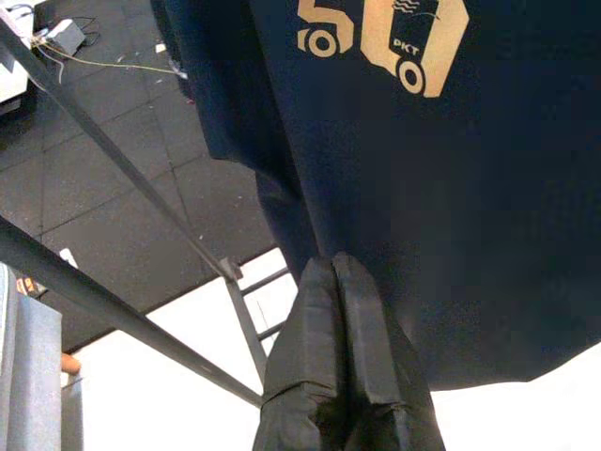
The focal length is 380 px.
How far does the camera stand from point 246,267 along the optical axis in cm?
98.9

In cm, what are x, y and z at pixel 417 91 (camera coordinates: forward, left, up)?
(19.2, -5.7, 6.8)

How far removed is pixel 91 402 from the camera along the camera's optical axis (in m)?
0.869

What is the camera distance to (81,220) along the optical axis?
48.02 inches

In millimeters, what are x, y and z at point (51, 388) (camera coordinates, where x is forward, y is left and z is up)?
(702, 462, -295)

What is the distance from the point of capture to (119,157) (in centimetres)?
58.3

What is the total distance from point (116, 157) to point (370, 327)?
1.981 ft

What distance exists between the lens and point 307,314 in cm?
7.2

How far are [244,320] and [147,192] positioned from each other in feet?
1.012

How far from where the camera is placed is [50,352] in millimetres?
743

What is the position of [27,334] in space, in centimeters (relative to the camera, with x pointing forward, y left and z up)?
(69.7, 50.1, -19.4)

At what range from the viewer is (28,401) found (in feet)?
2.070

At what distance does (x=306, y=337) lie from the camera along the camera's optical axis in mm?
68

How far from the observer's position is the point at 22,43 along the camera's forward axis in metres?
0.466

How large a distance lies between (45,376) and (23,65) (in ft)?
1.757
